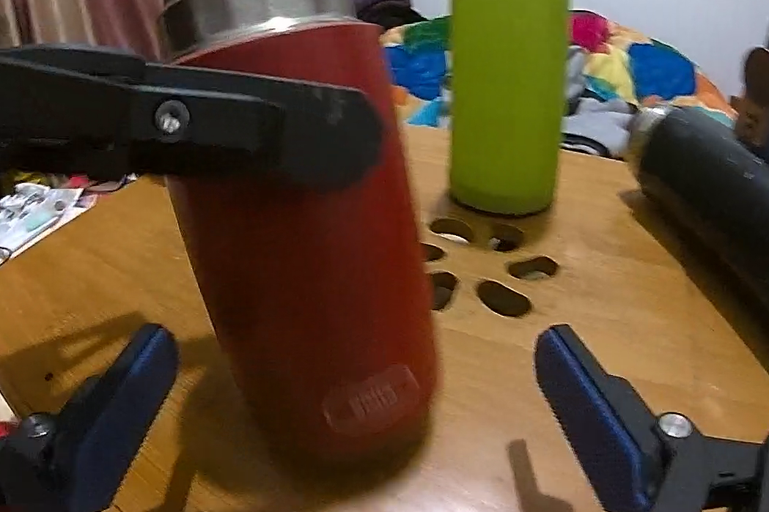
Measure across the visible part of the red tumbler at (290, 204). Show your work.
Physical span ≈ 5.5 cm
Edge pixels: (178, 225), (411, 182)
Span in the image = √((411 − 178)² + (225 − 182)²) = 237 px
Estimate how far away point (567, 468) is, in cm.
11.2
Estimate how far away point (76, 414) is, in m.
0.069
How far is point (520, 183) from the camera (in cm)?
22.6
